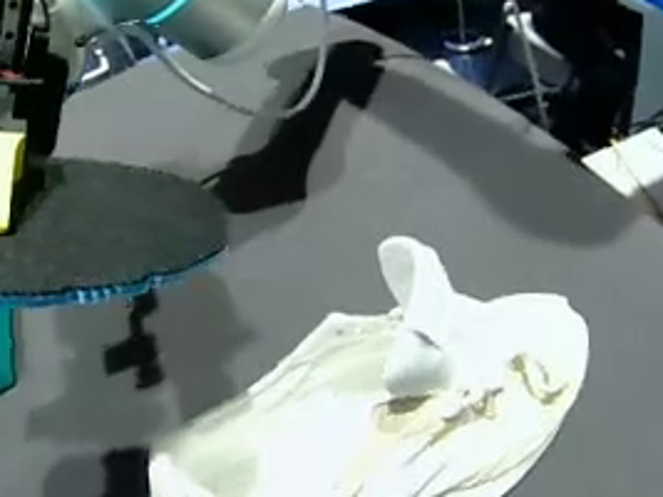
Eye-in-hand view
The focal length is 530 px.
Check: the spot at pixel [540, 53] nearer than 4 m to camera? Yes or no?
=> Yes.
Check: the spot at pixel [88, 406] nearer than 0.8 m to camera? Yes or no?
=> Yes.
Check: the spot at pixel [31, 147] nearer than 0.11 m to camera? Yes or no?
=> No.
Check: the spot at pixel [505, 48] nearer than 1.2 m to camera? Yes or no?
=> No.
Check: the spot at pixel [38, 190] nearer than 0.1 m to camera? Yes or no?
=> No.
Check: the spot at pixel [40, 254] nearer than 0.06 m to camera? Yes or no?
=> No.
